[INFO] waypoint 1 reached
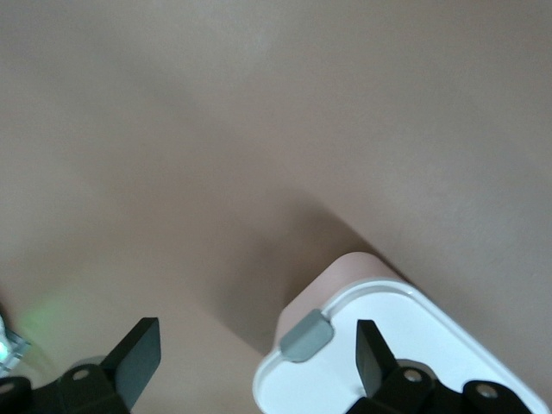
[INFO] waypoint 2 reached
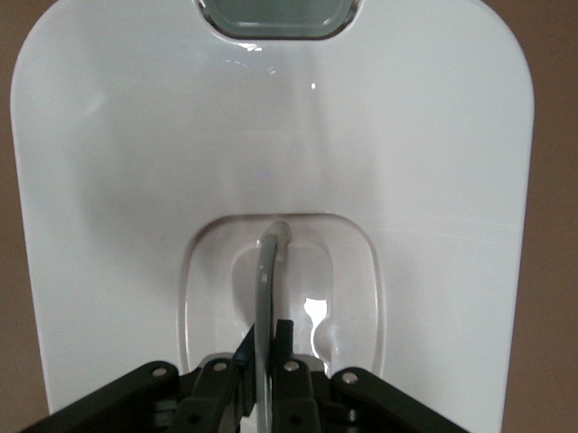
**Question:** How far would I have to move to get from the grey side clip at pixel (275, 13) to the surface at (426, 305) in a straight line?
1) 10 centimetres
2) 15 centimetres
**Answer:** 2) 15 centimetres

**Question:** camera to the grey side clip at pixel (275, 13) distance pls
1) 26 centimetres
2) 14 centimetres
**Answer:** 2) 14 centimetres

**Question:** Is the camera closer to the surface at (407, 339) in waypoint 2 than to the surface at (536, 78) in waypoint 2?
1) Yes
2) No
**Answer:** 1) Yes

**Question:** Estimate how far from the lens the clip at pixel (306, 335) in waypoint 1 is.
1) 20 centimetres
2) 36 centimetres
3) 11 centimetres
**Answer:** 2) 36 centimetres

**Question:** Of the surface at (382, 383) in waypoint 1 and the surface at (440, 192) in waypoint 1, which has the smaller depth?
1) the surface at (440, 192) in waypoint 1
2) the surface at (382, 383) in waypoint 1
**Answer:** 2) the surface at (382, 383) in waypoint 1

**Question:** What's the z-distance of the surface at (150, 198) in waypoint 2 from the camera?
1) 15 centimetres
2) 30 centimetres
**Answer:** 1) 15 centimetres

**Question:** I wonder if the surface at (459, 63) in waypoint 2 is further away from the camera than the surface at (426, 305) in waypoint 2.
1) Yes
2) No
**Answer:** 2) No

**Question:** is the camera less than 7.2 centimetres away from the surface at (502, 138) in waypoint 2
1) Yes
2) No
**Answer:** 2) No

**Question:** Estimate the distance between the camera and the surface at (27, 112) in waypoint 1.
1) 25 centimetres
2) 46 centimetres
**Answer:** 2) 46 centimetres

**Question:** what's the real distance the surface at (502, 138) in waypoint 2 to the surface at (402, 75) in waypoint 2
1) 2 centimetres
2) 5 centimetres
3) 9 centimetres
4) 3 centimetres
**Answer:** 2) 5 centimetres

